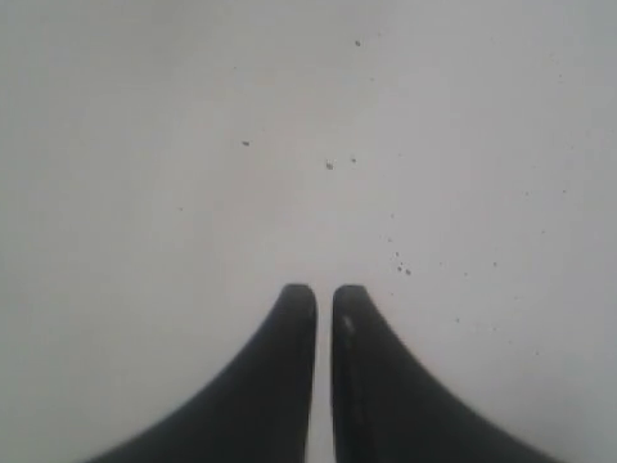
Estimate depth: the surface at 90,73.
649 millimeters from the camera.

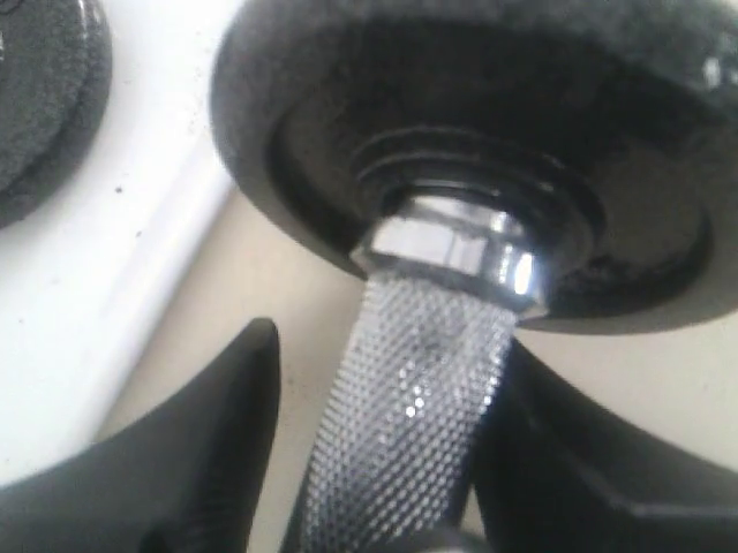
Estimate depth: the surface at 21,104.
134 millimeters from the camera.

